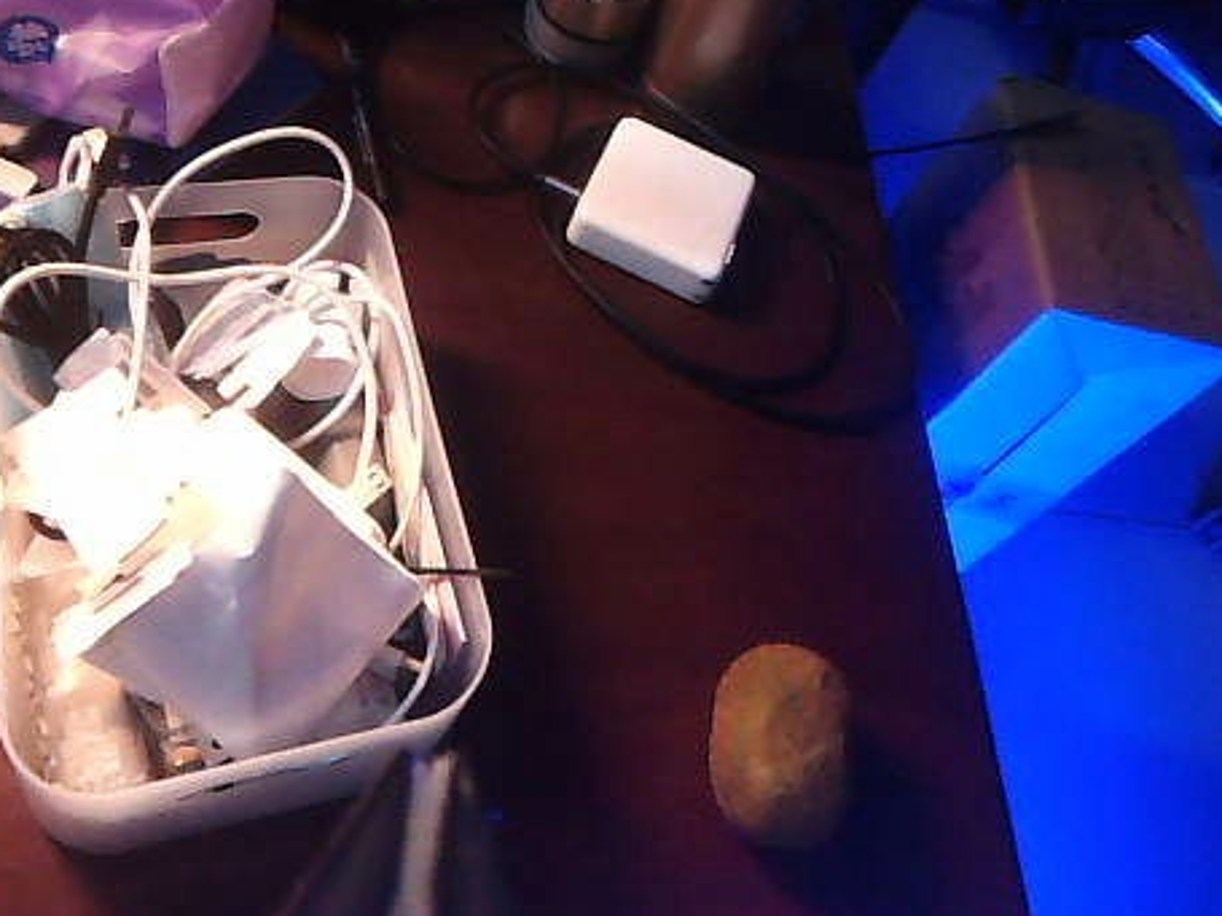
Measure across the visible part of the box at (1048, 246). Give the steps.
Actual size: about 23.8 cm
Opposite edges: (1008, 78), (1101, 465)
Size in the image = sqrt((1101 - 1008)^2 + (465 - 78)^2) = 398 px
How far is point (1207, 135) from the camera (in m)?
2.17
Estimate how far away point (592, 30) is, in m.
0.66
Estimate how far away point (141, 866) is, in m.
0.42
